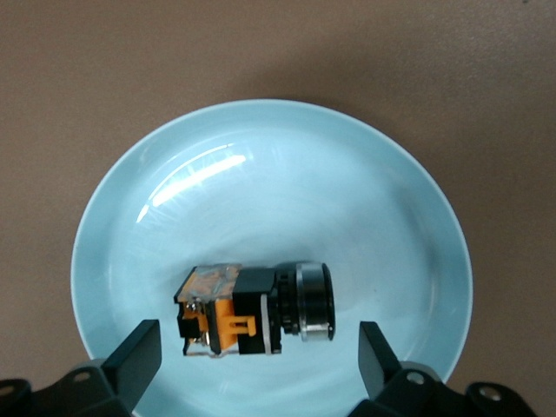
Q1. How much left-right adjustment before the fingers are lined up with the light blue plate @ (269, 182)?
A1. 0.5 centimeters to the right

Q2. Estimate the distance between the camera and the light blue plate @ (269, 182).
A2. 15.7 centimeters

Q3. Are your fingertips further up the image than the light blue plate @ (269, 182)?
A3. no

